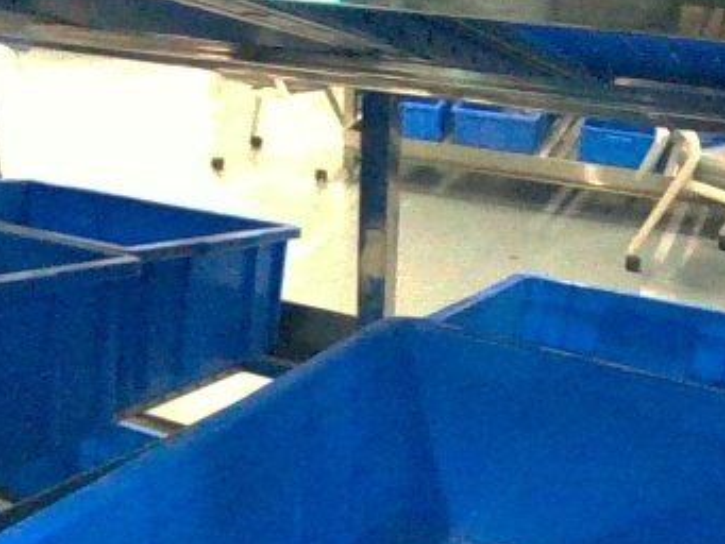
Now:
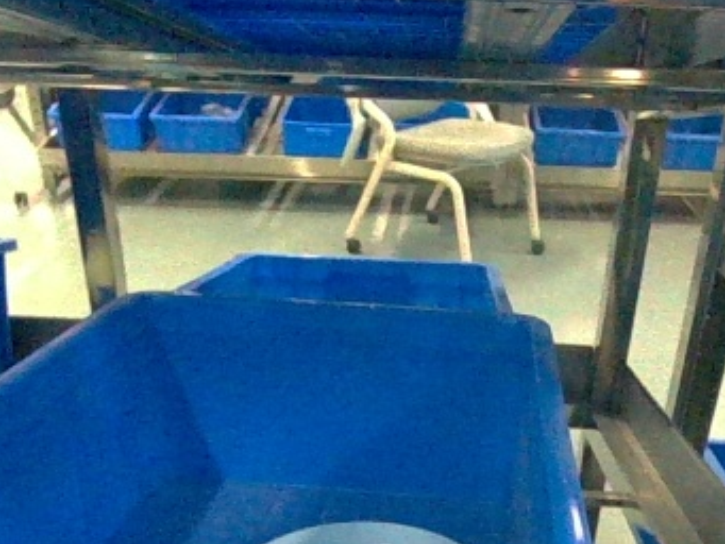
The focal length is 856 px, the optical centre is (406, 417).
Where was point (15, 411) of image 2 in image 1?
[249, 442]
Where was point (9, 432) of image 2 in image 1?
[238, 463]
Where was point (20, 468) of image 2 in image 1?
[243, 501]
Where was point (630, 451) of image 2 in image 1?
out of view
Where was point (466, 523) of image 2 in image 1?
out of view
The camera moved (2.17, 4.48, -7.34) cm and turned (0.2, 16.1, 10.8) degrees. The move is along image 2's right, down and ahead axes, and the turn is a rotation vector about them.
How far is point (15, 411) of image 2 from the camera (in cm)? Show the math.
Match in image 1: (249, 442)
Lens distortion: small
Corrected for the turn = (249, 442) rotated by (-0.2, -16.1, -10.8) degrees = (-10, 504)
Shift in y = 504 - 411 = 93 px
Pixels from centre = 504 - 417 = 87 px
Depth = (focal length × move down - pixels from centre × move ahead) / shift = (856 × 4.48 - 87 × (-7.34)) / 93 = (3834.88 - (-638.58)) / 93 = 4473.46 / 93 = 48.1 cm
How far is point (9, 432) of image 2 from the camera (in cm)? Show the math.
Match in image 1: (238, 463)
Lens distortion: small
Corrected for the turn = (238, 463) rotated by (-0.2, -16.1, -10.8) degrees = (-19, 529)
Shift in y = 529 - 432 = 97 px
Pixels from centre = 529 - 417 = 112 px
Depth = (focal length × move down - pixels from centre × move ahead) / shift = (856 × 4.48 - 112 × (-7.34)) / 97 = (3834.88 - (-822.08)) / 97 = 4656.96 / 97 = 48.0 cm
